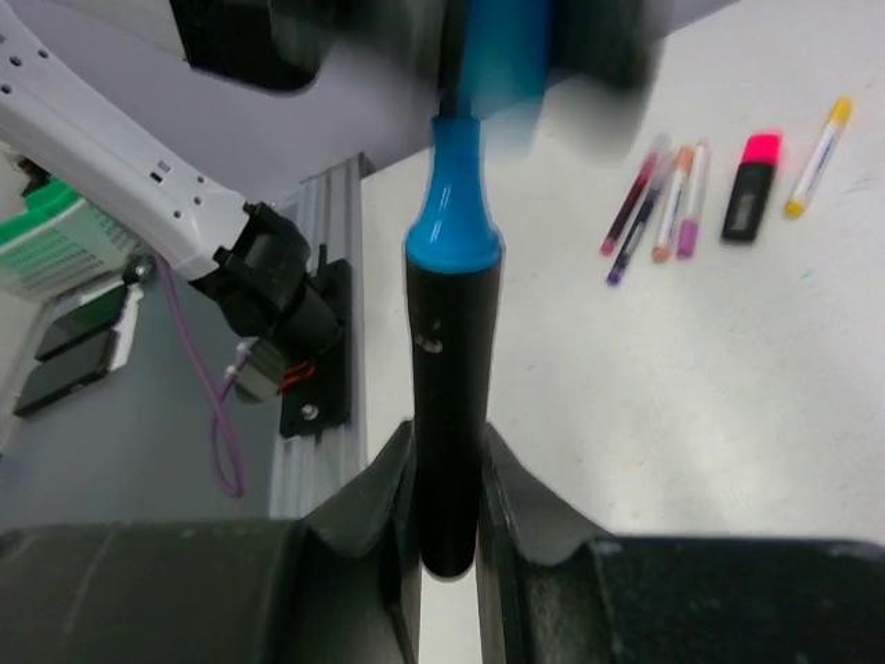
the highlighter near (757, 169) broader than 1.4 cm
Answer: yes
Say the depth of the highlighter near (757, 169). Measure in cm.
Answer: 41.5 cm
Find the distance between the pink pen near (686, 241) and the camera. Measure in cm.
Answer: 41.5 cm
